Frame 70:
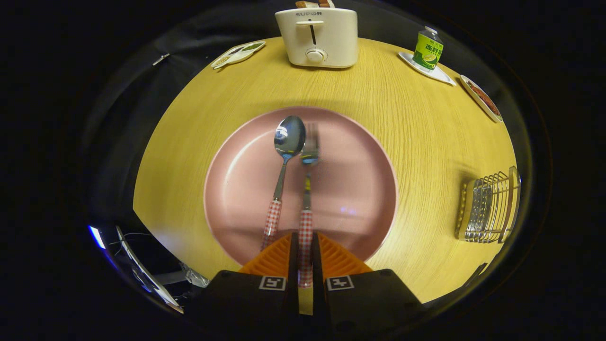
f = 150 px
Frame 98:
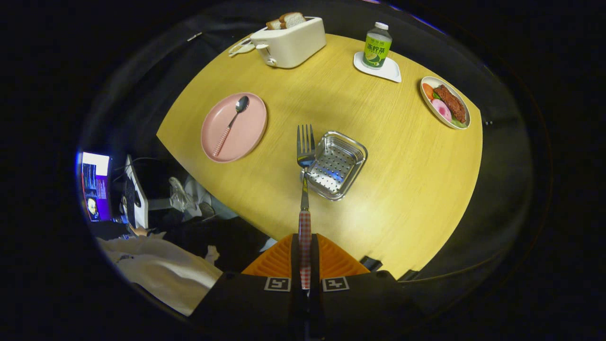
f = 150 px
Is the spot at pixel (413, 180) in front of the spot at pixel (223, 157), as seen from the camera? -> yes
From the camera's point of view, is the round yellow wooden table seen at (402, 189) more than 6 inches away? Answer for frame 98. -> yes
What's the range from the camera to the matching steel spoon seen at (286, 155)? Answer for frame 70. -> 6.8 inches
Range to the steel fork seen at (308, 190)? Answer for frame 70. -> 6.3 inches
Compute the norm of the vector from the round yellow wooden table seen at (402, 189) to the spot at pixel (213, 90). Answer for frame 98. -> 25.8 inches
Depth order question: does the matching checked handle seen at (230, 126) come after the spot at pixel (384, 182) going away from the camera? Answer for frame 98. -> yes
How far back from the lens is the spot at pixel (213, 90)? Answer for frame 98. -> 15.0 inches
